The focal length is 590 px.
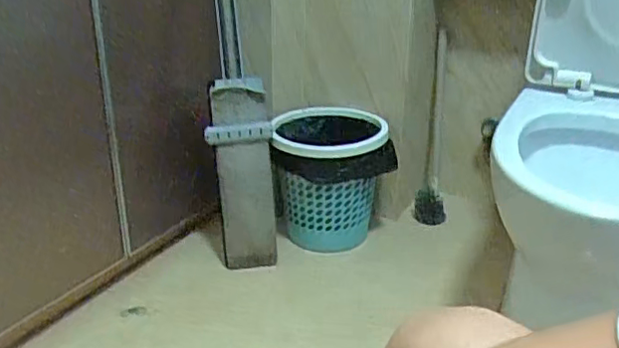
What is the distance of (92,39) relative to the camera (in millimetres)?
1032

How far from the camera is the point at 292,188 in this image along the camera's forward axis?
125.2 cm

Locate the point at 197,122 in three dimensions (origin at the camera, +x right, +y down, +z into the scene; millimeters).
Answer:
(-223, -102, 1176)

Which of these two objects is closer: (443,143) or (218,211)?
(218,211)

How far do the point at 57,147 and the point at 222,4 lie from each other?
422mm

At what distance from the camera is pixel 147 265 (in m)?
1.237

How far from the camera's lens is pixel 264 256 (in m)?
1.324

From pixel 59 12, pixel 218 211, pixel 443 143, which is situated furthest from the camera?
pixel 443 143

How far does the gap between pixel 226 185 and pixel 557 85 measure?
68.1 centimetres

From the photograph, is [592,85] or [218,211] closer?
[592,85]

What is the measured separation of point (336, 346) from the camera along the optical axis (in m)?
1.049

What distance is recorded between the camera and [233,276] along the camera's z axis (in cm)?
123.6

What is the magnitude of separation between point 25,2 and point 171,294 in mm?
590

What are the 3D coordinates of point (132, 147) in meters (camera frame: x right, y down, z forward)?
(-0.360, -0.054, 1.204)

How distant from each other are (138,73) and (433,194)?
29.10 inches

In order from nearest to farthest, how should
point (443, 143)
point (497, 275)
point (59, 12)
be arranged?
point (59, 12) < point (497, 275) < point (443, 143)

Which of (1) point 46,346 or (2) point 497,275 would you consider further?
(2) point 497,275

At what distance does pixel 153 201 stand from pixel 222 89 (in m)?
0.294

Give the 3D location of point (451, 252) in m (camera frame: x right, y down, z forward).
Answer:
(0.338, 0.186, 1.408)

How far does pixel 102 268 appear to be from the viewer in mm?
1216

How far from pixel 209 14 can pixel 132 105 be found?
22.9 centimetres

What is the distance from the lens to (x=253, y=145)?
46.75 inches

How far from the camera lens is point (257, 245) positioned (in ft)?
4.298
